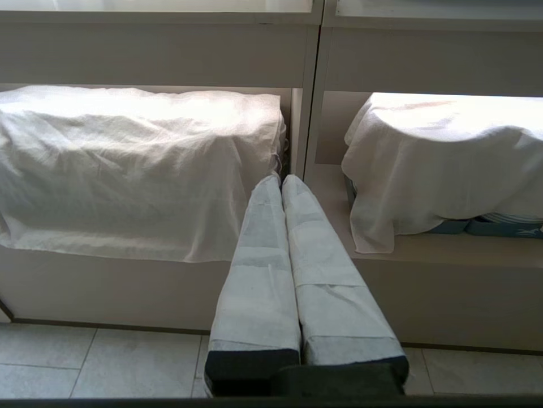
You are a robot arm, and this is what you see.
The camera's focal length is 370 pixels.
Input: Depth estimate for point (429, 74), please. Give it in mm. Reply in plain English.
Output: I'd estimate 543 mm.
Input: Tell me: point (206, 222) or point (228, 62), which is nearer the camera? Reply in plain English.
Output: It looks like point (228, 62) is nearer.
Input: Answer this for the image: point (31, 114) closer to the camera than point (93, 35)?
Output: No.
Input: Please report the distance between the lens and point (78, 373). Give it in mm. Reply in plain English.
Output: That's 1012 mm.
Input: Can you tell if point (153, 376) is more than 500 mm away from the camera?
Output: Yes.
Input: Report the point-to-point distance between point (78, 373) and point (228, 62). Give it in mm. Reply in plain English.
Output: Roughly 972 mm.
